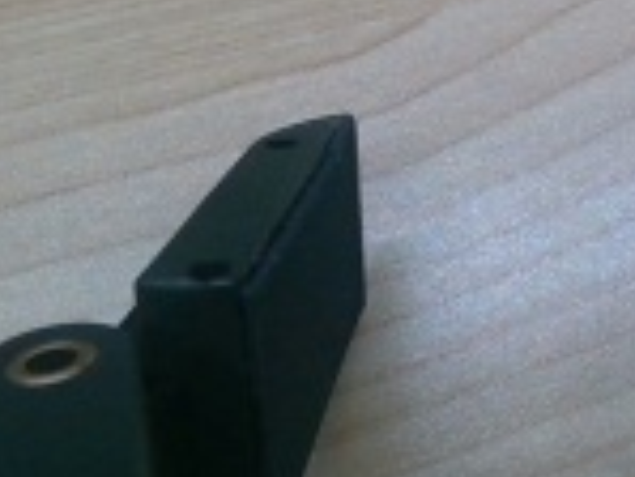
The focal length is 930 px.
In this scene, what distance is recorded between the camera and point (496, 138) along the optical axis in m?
0.119

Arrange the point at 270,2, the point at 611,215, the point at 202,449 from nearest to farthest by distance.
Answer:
the point at 202,449, the point at 611,215, the point at 270,2

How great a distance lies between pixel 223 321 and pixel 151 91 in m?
0.069

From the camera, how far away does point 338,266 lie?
9.0 centimetres

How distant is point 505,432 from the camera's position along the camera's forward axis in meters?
0.105

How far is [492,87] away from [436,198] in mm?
18

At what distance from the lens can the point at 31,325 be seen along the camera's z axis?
122 millimetres

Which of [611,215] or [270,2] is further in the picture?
[270,2]

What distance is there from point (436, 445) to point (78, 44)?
7.5 centimetres

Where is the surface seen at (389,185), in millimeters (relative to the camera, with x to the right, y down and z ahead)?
(9, -7, 119)

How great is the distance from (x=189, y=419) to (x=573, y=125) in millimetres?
67

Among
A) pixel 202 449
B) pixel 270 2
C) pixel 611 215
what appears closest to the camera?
pixel 202 449

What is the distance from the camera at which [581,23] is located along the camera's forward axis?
12.3 cm

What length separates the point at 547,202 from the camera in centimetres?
11.4

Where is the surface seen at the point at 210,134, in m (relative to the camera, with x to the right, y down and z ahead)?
(-0.013, -0.014, 0.127)

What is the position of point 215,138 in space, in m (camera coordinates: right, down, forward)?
(-0.013, -0.013, 0.127)

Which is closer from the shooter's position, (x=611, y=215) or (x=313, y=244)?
(x=313, y=244)

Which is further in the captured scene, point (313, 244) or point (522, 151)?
point (522, 151)

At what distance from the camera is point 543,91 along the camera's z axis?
0.120 metres

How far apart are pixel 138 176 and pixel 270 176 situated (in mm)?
46

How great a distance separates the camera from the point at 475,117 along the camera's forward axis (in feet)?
0.396

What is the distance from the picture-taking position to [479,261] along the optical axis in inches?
4.45
